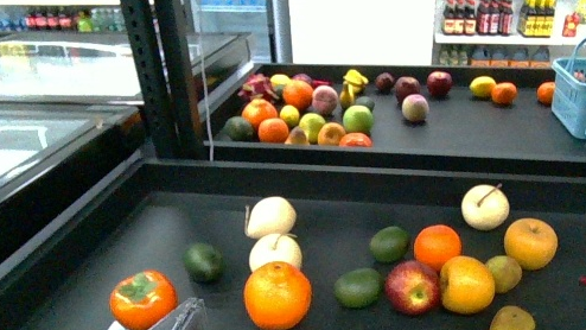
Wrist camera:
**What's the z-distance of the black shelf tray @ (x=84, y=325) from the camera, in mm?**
710

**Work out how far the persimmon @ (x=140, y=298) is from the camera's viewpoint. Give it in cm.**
67.0

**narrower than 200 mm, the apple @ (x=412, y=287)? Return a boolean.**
true

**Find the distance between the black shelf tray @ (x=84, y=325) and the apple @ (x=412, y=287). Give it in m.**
0.498

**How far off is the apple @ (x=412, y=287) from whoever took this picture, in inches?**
27.6

